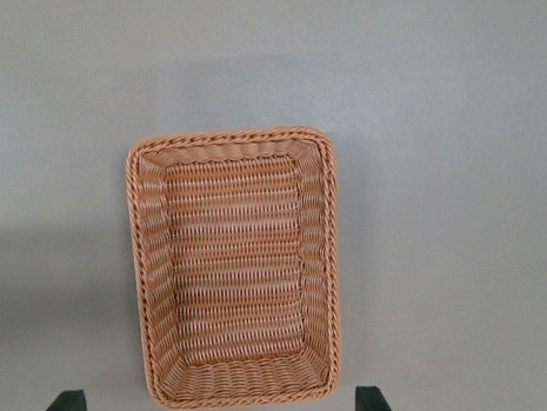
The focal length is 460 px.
Query: How far away from the viewer does the basket at <232, 265> sit in metres? Leave out the unit.
Result: 0.588
Query: Distance of pixel <39, 246> from the lens in metres? Leave out the unit.
Result: 0.580
Query: distance from camera to pixel <474, 127> in metres? Leave out the unit.
Result: 0.595
Query: Is pixel <147, 106> nearer than 0.4 metres to the camera or not? Return a boolean.
Result: False
